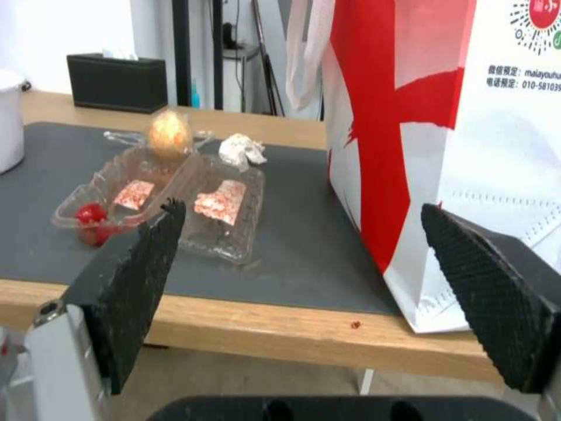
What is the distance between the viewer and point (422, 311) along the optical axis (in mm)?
245

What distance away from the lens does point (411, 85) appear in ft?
0.699

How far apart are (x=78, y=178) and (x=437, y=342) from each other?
1.645 ft

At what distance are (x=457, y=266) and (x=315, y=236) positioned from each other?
0.842 feet

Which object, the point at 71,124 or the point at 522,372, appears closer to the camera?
the point at 522,372

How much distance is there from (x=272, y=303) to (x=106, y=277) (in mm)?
192

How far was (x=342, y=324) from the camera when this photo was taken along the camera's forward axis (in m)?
0.251

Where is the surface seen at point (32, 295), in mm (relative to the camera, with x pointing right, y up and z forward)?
(-219, -57, 248)

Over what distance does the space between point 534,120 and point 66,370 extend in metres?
0.278

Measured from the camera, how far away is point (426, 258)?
0.745ft

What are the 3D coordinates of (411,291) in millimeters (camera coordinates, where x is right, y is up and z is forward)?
(112, -53, 246)

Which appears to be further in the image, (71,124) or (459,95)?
(71,124)

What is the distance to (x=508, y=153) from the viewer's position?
208 mm

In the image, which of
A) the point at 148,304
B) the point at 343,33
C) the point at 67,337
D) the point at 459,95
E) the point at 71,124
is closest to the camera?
the point at 67,337

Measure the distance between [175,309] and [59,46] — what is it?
0.899 metres

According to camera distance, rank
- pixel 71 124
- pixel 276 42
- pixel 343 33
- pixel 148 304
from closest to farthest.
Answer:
pixel 148 304 < pixel 343 33 < pixel 71 124 < pixel 276 42

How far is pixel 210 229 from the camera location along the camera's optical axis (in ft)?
1.105

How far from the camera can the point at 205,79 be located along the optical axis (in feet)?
4.494

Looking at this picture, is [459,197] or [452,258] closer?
[452,258]

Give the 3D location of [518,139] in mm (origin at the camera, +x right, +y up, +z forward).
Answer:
(172, 38, 205)

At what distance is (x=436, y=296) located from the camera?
0.792 ft

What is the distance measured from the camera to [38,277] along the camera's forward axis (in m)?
0.264

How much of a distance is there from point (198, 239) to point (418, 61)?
0.248 meters
